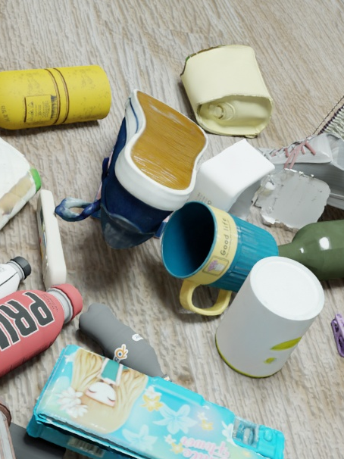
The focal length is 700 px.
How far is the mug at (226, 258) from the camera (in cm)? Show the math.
Opposite edges: (260, 227), (183, 308)
True size across the line of sight ≈ 12.2 cm
Apparent size = √((260 - 183)² + (308 - 227)²) = 112 px
Distance = focal length · true size / apparent size = 700 · 12.2 / 112 = 76.2 cm
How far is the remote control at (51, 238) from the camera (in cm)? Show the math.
Opposite edges: (45, 189), (54, 286)
True size across the line of sight ≈ 10.3 cm
Apparent size = √((54 - 45)² + (286 - 189)²) = 97 px
Distance = focal length · true size / apparent size = 700 · 10.3 / 97 = 74.3 cm
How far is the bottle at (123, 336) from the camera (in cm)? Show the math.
Opposite edges: (87, 308), (168, 378)
True size across the line of sight ≈ 10.5 cm
Apparent size = √((168 - 87)² + (378 - 308)²) = 107 px
Distance = focal length · true size / apparent size = 700 · 10.5 / 107 = 68.7 cm
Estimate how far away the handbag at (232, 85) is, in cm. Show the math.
Opposite edges: (227, 44), (227, 135)
True size across the line of sight ≈ 13.0 cm
Apparent size = 135 - 44 = 91 px
Distance = focal length · true size / apparent size = 700 · 13.0 / 91 = 100.0 cm
